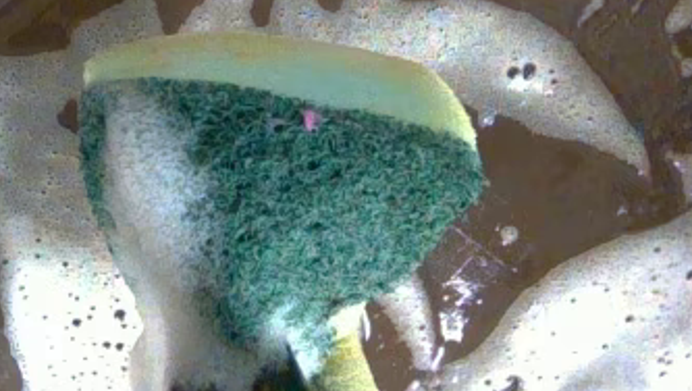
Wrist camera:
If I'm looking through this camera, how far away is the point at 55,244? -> 143 millimetres.
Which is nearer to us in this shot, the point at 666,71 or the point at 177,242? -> The point at 177,242.
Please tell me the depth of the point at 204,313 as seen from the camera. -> 84 millimetres.
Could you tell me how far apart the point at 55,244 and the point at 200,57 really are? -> 82 millimetres.
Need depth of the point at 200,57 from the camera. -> 81 millimetres.
